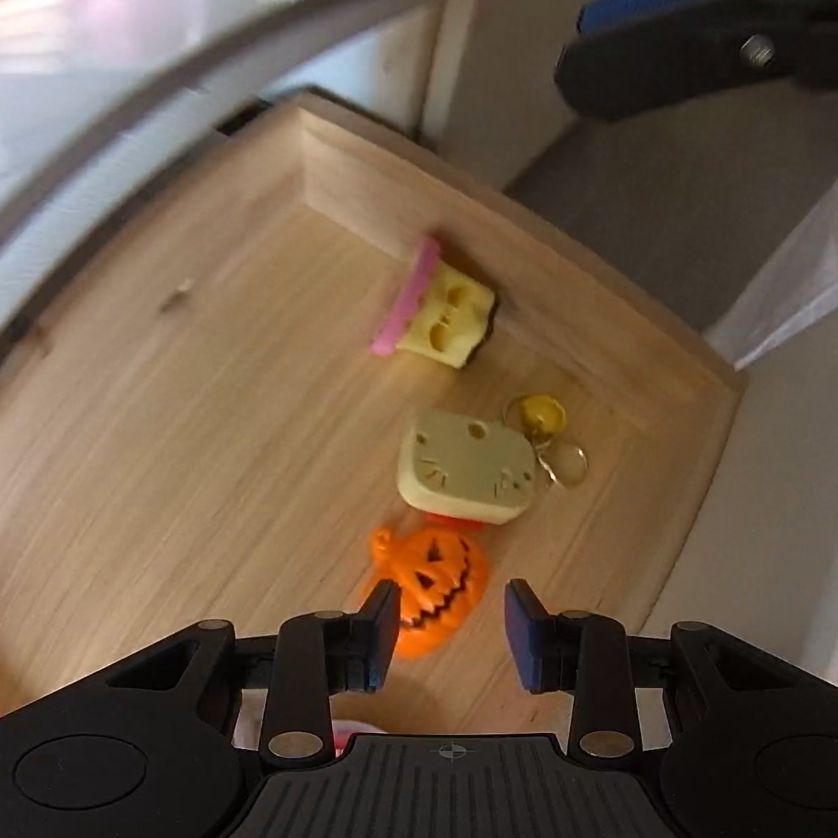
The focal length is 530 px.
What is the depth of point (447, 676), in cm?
20.4
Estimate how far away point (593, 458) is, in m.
0.234
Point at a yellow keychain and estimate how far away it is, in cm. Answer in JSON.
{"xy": [544, 419], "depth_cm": 22.2}
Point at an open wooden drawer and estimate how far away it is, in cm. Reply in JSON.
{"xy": [167, 436], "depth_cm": 20.0}
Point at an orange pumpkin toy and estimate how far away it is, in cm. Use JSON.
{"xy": [432, 585], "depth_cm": 17.8}
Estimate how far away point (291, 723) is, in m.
0.064
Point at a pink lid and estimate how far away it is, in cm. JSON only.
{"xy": [409, 296], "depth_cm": 19.8}
